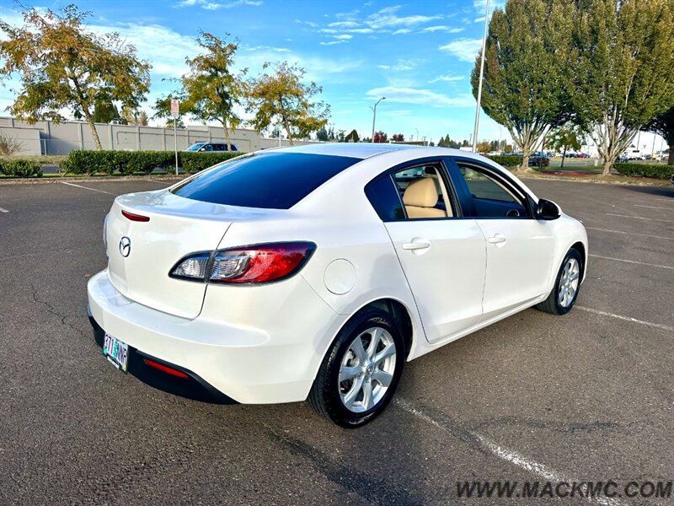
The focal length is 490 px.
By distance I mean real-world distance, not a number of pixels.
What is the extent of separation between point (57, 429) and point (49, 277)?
3396mm

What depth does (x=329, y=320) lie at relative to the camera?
2.42 m

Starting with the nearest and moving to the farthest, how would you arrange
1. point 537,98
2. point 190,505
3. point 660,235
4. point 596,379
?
point 190,505, point 596,379, point 660,235, point 537,98

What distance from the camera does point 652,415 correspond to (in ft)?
9.91

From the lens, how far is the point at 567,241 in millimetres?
4484

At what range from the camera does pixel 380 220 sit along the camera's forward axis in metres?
2.79

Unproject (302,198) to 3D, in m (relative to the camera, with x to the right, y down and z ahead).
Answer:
(-0.19, -0.30, 2.66)

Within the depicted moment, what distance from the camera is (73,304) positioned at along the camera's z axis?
15.3 ft

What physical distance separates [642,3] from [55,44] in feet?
100.0

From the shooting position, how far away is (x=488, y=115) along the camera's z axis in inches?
1537

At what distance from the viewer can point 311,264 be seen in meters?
2.35

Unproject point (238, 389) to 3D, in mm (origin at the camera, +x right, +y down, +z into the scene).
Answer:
(-473, 650, 2320)

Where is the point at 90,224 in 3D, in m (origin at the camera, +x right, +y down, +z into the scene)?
(-4.52, -0.52, 8.91)

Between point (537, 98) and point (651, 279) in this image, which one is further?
point (537, 98)

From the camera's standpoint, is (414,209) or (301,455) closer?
(301,455)

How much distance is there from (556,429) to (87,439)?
2637 millimetres

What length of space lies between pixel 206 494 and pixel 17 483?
886mm

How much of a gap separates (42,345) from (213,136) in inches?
1962

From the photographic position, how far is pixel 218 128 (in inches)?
2060

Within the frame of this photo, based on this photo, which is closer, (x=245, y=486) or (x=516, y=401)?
(x=245, y=486)

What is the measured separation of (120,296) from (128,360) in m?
0.41

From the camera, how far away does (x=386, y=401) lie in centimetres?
293

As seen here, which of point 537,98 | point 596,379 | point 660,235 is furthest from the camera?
point 537,98
